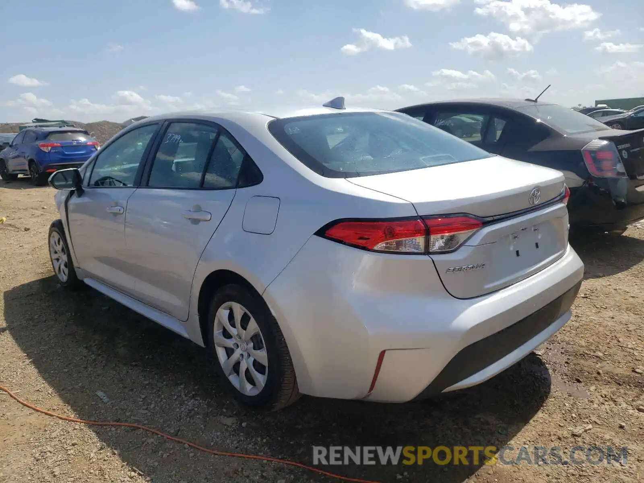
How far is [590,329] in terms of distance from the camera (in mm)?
3578

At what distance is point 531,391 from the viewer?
2.86m

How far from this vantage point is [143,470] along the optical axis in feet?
7.83

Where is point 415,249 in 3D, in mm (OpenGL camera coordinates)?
(381, -32, -2078)

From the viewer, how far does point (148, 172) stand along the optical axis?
343 cm

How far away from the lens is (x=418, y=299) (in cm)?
209

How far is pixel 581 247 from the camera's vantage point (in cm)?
547

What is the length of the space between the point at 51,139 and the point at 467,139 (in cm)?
1128

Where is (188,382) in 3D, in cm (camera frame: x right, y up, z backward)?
(-83, -87, -315)

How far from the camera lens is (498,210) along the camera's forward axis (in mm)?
2244

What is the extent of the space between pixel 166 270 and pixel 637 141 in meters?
4.55

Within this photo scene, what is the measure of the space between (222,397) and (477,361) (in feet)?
5.01

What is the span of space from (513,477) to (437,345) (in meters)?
0.73

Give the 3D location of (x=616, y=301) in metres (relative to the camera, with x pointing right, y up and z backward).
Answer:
(2.33, -0.48, -4.03)

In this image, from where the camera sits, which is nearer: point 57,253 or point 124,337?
point 124,337

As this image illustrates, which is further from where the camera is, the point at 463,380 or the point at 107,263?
the point at 107,263

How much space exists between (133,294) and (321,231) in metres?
1.98

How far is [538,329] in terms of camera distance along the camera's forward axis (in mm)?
2488

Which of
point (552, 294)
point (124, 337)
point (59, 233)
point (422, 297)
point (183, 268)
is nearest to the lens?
point (422, 297)

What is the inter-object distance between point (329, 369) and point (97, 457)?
49.5 inches

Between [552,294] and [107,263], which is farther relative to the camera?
[107,263]

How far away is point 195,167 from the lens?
10.0ft

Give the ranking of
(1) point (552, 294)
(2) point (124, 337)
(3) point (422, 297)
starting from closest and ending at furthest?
1. (3) point (422, 297)
2. (1) point (552, 294)
3. (2) point (124, 337)
